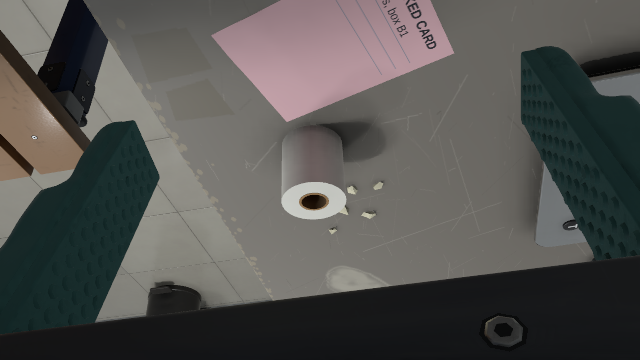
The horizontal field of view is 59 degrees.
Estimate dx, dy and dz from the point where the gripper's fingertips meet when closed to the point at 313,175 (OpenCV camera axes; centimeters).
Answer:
(-0.7, 1.3, 29.7)

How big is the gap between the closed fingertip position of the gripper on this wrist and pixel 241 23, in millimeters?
268

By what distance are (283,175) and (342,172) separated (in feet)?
0.16

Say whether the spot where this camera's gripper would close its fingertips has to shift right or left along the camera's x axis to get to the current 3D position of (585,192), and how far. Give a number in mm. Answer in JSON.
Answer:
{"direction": "right", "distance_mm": 48}

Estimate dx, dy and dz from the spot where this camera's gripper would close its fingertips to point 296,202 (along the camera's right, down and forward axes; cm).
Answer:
(-2.1, 3.5, 31.5)

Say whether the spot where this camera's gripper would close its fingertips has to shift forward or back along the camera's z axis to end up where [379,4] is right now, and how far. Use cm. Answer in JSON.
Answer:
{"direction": "forward", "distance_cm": 23.5}

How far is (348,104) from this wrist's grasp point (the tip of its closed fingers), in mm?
316

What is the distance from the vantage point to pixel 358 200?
1.883 feet

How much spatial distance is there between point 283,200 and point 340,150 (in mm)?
67

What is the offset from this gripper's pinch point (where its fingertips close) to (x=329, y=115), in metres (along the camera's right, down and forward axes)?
(0.006, -0.038, 0.322)

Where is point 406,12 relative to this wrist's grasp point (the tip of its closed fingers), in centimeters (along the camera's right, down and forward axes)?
(5.9, -10.1, 24.2)

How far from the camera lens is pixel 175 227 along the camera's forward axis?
2.22m

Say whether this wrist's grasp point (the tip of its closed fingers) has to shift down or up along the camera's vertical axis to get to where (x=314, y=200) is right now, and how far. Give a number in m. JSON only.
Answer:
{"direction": "down", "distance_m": 0.034}

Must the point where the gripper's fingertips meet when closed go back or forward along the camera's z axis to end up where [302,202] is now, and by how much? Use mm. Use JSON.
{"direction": "forward", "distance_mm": 319}

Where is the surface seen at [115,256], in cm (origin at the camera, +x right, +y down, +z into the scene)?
(-4.8, 1.8, 13.1)

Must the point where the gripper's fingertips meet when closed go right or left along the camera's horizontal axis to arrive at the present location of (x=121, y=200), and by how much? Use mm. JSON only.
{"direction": "left", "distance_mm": 50}

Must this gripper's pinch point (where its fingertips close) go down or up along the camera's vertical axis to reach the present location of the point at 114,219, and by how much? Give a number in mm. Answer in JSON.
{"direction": "down", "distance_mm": 26}

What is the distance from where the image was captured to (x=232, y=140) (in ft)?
1.62

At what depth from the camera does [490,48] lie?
422 millimetres

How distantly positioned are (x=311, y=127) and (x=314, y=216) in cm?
7.7
